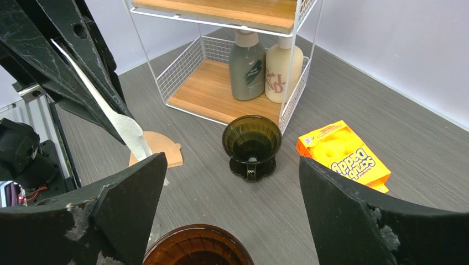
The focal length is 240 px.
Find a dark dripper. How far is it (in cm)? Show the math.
Position in the image: (251, 143)
Opposite edges: (244, 116), (264, 176)
Span in the image = sqrt((264 - 244)^2 + (176 - 116)^2) = 63 px
True span: about 11.9 cm
Depth = focal length * true span / span in the image = 240 * 11.9 / 63 = 45.3 cm
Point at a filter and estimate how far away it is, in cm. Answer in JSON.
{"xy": [119, 124], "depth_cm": 16.5}
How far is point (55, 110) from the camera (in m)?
0.633
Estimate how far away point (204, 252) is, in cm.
23.2
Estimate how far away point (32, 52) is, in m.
0.149
